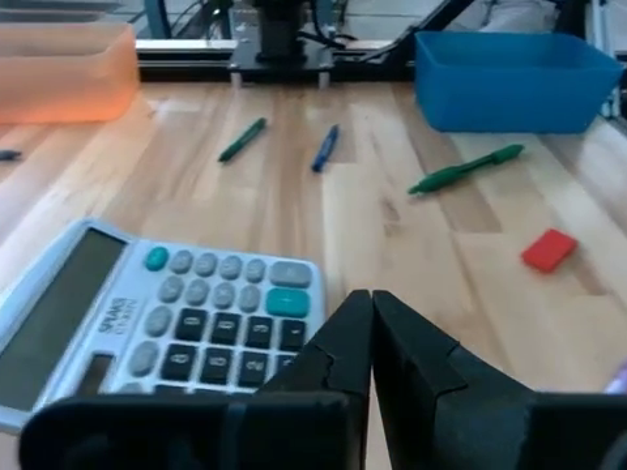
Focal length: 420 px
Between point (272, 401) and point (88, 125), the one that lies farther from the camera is point (88, 125).
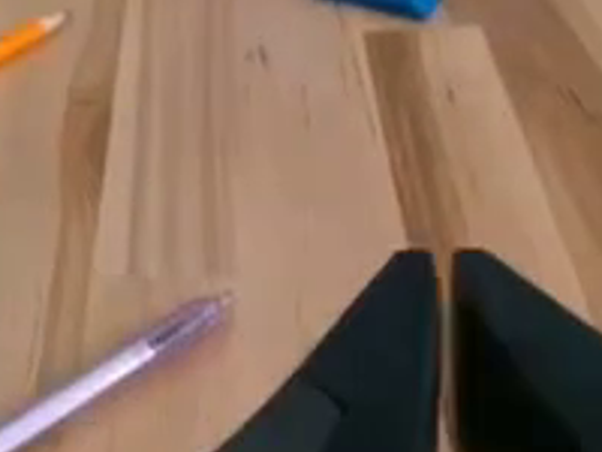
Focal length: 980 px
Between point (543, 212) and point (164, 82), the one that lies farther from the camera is point (164, 82).
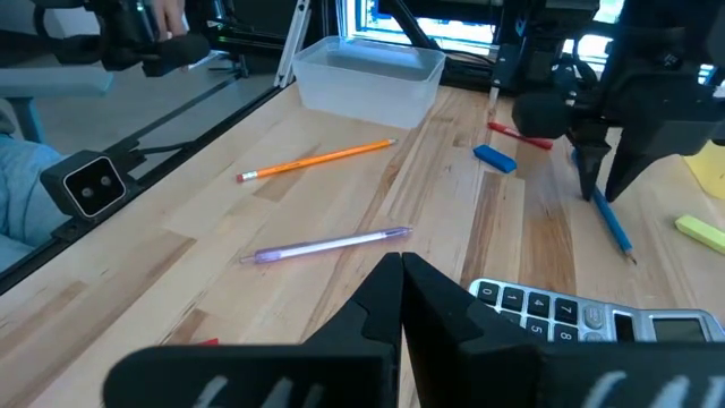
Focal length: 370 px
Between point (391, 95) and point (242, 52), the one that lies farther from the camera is point (242, 52).
